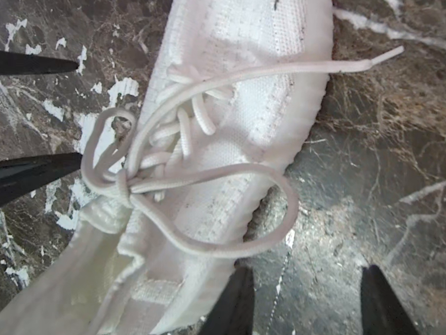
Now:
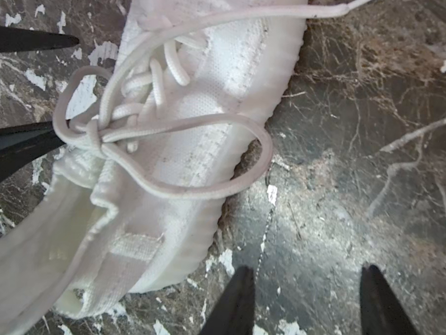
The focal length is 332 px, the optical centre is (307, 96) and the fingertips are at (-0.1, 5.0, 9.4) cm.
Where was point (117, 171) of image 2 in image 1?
[144, 222]
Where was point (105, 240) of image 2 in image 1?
[128, 287]
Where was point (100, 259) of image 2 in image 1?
[122, 305]
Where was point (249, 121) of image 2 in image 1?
[272, 171]
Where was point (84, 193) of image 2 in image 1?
[108, 239]
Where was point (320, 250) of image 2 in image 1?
[337, 296]
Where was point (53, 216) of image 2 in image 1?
[77, 261]
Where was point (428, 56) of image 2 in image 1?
out of view
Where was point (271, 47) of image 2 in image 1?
[296, 99]
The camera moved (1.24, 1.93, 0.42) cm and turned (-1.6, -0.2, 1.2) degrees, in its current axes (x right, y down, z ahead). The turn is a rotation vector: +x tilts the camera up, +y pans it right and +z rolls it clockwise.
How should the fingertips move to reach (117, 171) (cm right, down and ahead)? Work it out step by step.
Same point in image 1: (144, 222)
Lens distortion: small, but non-square pixels can throw off triangulation
Depth by eye ≈ 14.7 cm
Right of the camera ≈ -8.4 cm
Down from the camera ≈ 3.1 cm
Offset = (right, down, depth) - fingertips = (-8.4, 3.1, 14.7) - (-0.1, 5.0, 9.4) = (-8.3, -1.9, 5.3) cm
Would closing now pinch that exact spot? no
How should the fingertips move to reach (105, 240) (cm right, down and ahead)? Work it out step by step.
Same point in image 1: (128, 287)
Lens distortion: small
Corrected for the turn = (128, 287) rotated by (1.6, 0.2, -1.2) degrees = (136, 278)
Disparity in y = 278 - 240 = 38 px
Pixels from centre = 278 - 96 = 182 px
Depth = (focal length · move down - pixels from centre · move ahead) / disparity = (332 · 1.93 - 182 · 0.42) / 38 = (640.76 - 76.44) / 38 = 564.32 / 38 = 14.9 cm
Right of the camera ≈ -9.1 cm
Down from the camera ≈ 6.1 cm
Offset = (right, down, depth) - fingertips = (-9.1, 6.1, 14.9) - (-0.1, 5.0, 9.4) = (-9.0, 1.1, 5.5) cm
Would closing now pinch that exact spot? no
